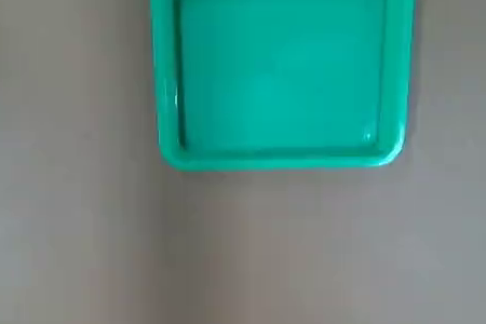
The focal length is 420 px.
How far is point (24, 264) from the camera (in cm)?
63.9
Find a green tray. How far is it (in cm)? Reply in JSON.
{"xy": [282, 54], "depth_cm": 56.4}
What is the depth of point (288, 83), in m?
0.57
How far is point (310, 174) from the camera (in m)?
0.60
